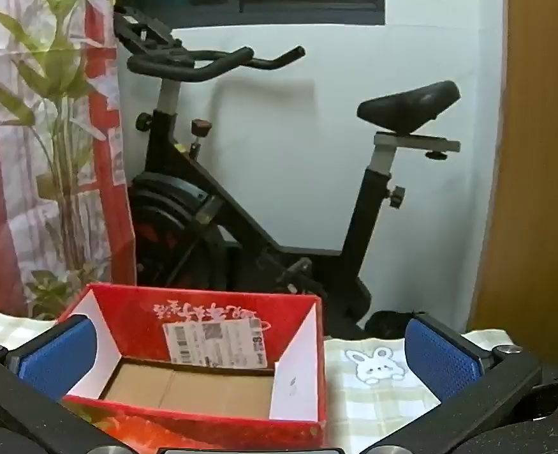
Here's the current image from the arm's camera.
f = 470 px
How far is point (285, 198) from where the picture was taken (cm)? 149.7 centimetres.
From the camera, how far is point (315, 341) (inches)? 20.1 inches.
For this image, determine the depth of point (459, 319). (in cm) 127.8 centimetres.
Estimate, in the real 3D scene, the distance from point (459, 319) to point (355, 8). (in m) 0.966 metres.
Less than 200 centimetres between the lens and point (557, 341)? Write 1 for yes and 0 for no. 1
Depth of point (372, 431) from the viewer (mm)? 531 millimetres.
